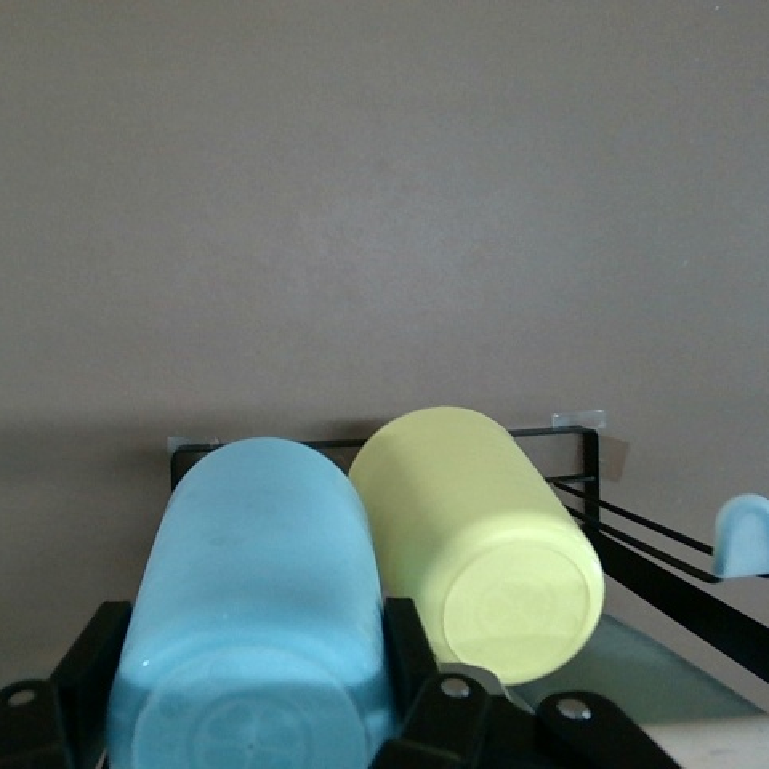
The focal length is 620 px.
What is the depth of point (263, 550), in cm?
13.9
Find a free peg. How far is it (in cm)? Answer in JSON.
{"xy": [750, 534], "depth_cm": 18.6}
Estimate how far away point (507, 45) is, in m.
0.323
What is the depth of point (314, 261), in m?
0.325
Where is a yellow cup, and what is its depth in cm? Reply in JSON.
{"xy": [478, 537], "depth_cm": 17.7}
